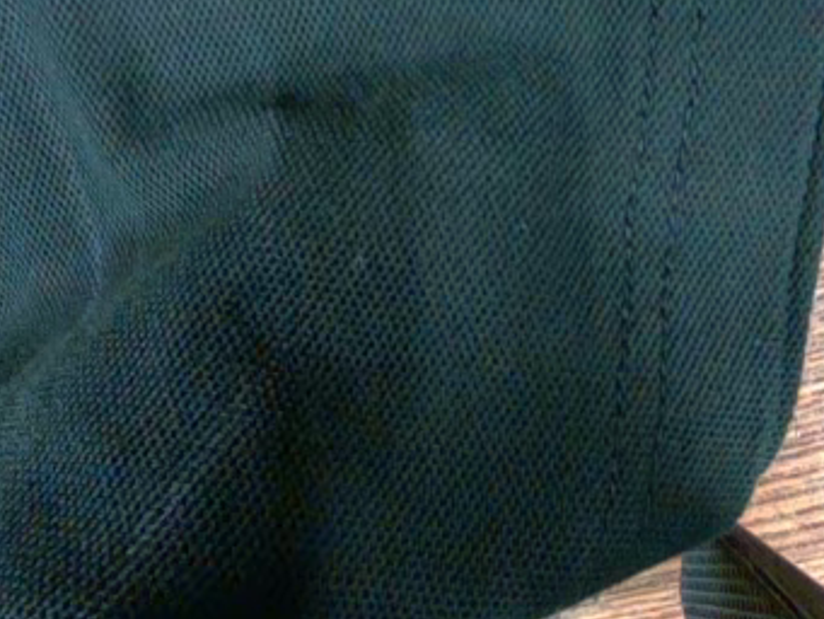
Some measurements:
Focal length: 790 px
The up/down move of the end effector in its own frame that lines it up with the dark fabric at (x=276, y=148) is 4.7 cm up.
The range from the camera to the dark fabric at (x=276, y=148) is 8.7 cm.
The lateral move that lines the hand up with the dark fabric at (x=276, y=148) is 2.2 cm left.
